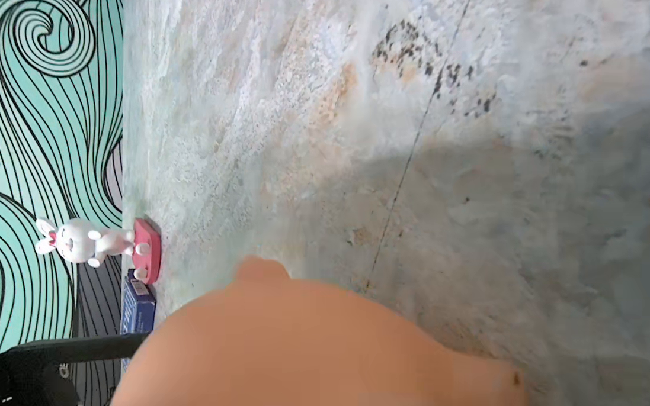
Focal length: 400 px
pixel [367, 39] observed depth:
17 cm
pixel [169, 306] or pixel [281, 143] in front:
pixel [281, 143]
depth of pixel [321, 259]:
18 cm
